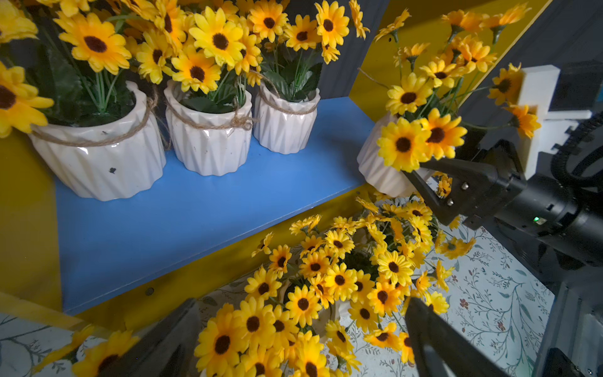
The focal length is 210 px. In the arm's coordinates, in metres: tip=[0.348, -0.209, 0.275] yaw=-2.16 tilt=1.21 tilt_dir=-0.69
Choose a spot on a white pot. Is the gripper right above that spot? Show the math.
White pot: at (105, 173)
Going straight down, the gripper lands at: (268, 342)
Gap right in the image ~ -0.158 m
Gap up in the image ~ 0.106 m
Image right, in the arm's axes = (cos(yaw), sin(yaw)) = (cos(-2.16), sin(-2.16)) = (-0.556, -0.831)
Image up, in the arm's axes = (-sin(yaw), cos(yaw)) = (0.831, -0.556)
Move = gap right * image right + gap up * image up = -0.158 * (-0.556, -0.831) + 0.106 * (0.831, -0.556) = (0.176, 0.072) m
Goal = tip + move = (0.348, -0.209) + (0.176, 0.072) = (0.524, -0.137) m
Length of the move = sqrt(0.176**2 + 0.072**2) = 0.190 m
Lined up (within 0.02 m)? 0.190 >= 0.02, so no
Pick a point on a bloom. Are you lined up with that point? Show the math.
Bloom: at (403, 140)
Going straight down, the gripper lands at: (268, 342)
Gap right in the image ~ 0.092 m
Gap up in the image ~ 0.132 m
Image right, in the arm's axes = (cos(yaw), sin(yaw)) = (cos(-2.16), sin(-2.16)) = (-0.556, -0.831)
Image up, in the arm's axes = (-sin(yaw), cos(yaw)) = (0.831, -0.556)
Move = gap right * image right + gap up * image up = 0.092 * (-0.556, -0.831) + 0.132 * (0.831, -0.556) = (0.059, -0.150) m
Goal = tip + move = (0.348, -0.209) + (0.059, -0.150) = (0.407, -0.359) m
Length of the move = sqrt(0.059**2 + (-0.150)**2) = 0.161 m
Lined up (within 0.02 m)? 0.161 >= 0.02, so no
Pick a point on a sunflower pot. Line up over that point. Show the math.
Sunflower pot: at (285, 119)
Going straight down, the gripper lands at: (268, 342)
Gap right in the image ~ -0.007 m, after correcting for the viewing angle (in raw pixels, the point is right of the landing spot)
Gap up in the image ~ 0.217 m
Image right, in the arm's axes = (cos(yaw), sin(yaw)) = (cos(-2.16), sin(-2.16)) = (-0.556, -0.831)
Image up, in the arm's axes = (-sin(yaw), cos(yaw)) = (0.831, -0.556)
Move = gap right * image right + gap up * image up = -0.007 * (-0.556, -0.831) + 0.217 * (0.831, -0.556) = (0.184, -0.115) m
Goal = tip + move = (0.348, -0.209) + (0.184, -0.115) = (0.532, -0.324) m
Length of the move = sqrt(0.184**2 + (-0.115)**2) = 0.217 m
Lined up already (within 0.02 m)? 0.217 >= 0.02, so no
